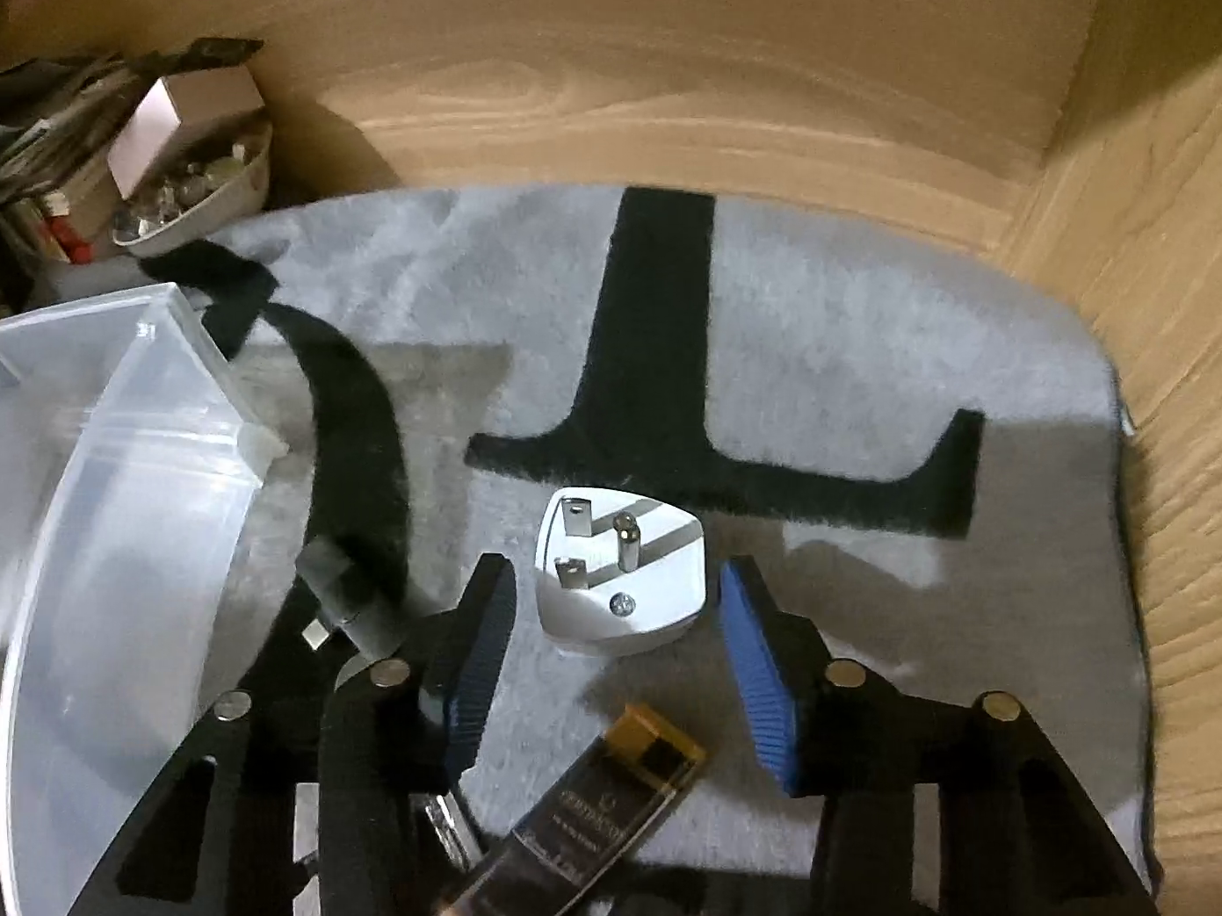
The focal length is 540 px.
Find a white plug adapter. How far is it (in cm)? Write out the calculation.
Location: (619, 582)
Opposite edges: (534, 566), (706, 580)
Span in the image = sqrt((706 - 534)^2 + (580 - 566)^2) = 173 px
Physical span ≈ 3.8 cm
Depth = focal length * physical span / span in the image = 540 * 3.8 / 173 = 11.9 cm
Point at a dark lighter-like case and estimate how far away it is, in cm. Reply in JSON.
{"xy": [575, 833], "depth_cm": 10.0}
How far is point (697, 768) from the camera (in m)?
0.12
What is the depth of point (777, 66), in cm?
19.4
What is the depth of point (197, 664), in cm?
12.1
